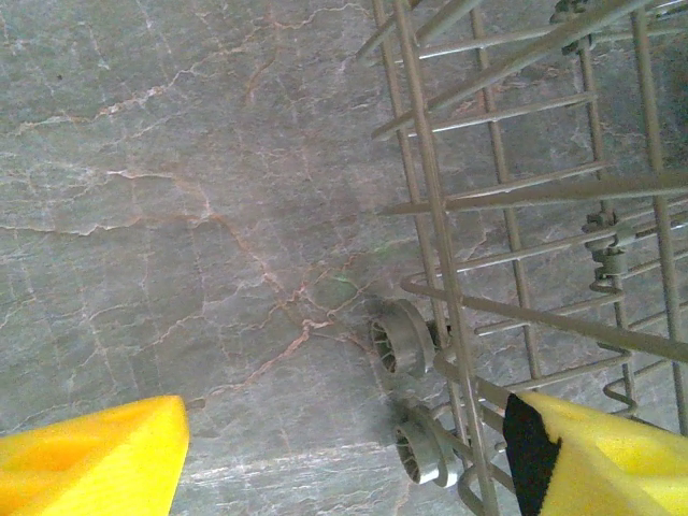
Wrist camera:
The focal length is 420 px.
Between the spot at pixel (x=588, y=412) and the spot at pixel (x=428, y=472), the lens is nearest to the spot at pixel (x=588, y=412).
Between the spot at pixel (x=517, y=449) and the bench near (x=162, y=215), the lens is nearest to the spot at pixel (x=517, y=449).
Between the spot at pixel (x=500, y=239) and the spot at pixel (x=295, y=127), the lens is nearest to the spot at pixel (x=295, y=127).
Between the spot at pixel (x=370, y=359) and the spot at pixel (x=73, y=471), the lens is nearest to the spot at pixel (x=73, y=471).
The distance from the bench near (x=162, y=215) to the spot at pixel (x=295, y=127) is 6.9 cm.
